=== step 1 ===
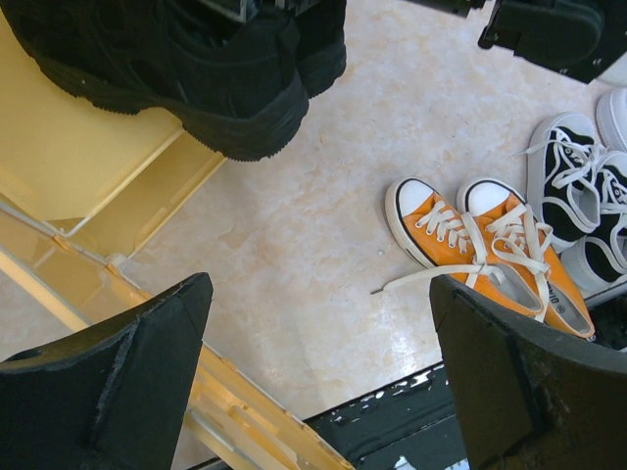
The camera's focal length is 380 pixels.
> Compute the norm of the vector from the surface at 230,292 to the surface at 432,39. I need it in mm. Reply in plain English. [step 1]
Best guess: 538 millimetres.
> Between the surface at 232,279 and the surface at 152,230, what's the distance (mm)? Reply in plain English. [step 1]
Best guess: 119 millimetres.
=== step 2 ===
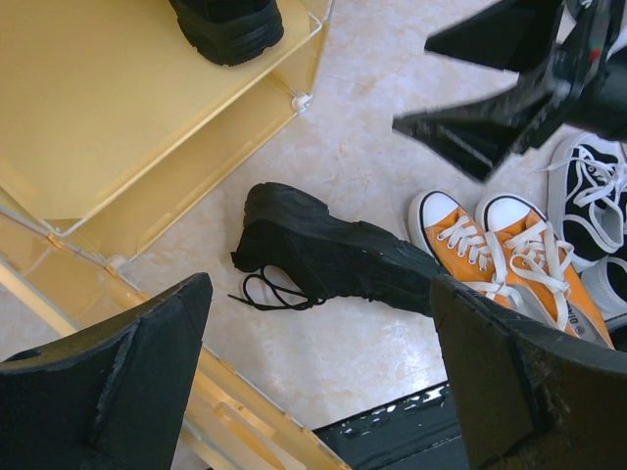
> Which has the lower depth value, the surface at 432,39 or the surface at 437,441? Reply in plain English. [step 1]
The surface at 437,441 is the nearer one.
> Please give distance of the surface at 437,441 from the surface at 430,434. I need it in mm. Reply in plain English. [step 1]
It's about 12 millimetres.
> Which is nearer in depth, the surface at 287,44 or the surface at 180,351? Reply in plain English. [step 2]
It's the surface at 180,351.
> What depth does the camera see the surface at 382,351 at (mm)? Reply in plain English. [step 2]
I'd say 496 millimetres.
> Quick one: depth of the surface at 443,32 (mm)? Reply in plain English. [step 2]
About 299 millimetres.
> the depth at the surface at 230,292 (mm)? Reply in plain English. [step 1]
484 millimetres.
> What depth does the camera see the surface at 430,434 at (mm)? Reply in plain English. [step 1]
479 millimetres from the camera.
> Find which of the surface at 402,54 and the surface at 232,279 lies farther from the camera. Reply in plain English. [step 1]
The surface at 402,54, it's more distant.
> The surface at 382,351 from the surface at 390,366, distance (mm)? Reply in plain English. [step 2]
Around 22 millimetres.
